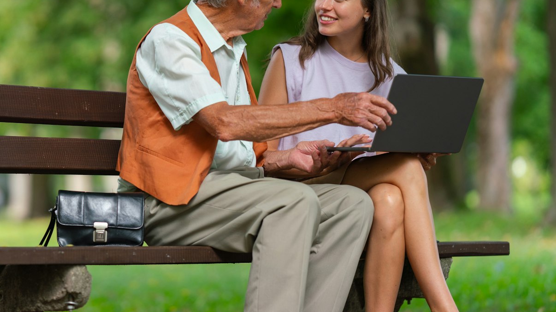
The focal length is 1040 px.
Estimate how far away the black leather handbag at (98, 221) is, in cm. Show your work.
Opposite edges: (50, 218), (143, 218)
Physical size ≈ 32.1 cm
Size in pixels = 143 - 50 = 93 px
Depth = focal length × physical size / size in pixels = 1040 × 32.1 / 93 = 359.0 cm
